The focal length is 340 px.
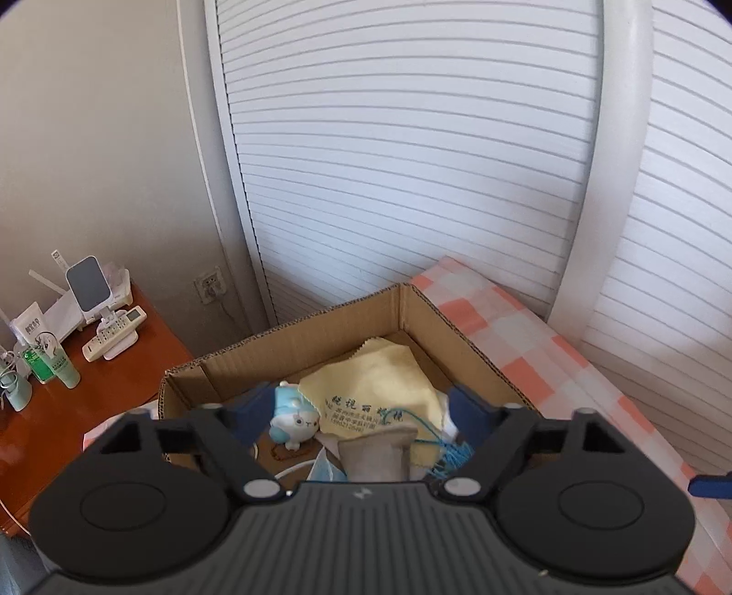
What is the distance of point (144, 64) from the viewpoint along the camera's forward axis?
1.549 feet

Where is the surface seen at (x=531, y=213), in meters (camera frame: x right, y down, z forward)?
(0.204, -0.110, 0.363)

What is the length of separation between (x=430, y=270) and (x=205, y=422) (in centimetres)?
43.0

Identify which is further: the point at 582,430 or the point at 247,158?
the point at 247,158

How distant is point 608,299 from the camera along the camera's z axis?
31.2 centimetres

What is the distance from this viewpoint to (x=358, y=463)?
222 mm

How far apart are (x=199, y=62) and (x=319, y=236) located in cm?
50.4

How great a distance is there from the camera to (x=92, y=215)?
54.3 cm

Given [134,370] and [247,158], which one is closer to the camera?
[134,370]

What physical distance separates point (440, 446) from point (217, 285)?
2.668ft

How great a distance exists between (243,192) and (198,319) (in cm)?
37.7

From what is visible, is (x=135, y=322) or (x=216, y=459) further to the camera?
(x=135, y=322)

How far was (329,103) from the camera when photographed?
464mm

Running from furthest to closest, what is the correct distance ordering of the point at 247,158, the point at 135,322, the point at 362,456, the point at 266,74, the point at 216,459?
the point at 247,158, the point at 266,74, the point at 135,322, the point at 362,456, the point at 216,459

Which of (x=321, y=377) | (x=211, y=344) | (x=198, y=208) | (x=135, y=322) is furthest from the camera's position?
(x=211, y=344)

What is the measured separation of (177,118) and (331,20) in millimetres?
439

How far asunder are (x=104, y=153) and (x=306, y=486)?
776 mm

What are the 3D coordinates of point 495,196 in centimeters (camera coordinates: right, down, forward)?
(16.6, -13.6, 38.5)

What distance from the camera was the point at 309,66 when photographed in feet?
1.441

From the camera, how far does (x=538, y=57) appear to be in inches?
9.71

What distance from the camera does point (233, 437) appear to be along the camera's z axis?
0.254ft

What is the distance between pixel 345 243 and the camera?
0.627m

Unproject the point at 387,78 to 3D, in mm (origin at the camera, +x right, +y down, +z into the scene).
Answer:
(34, -300, 379)
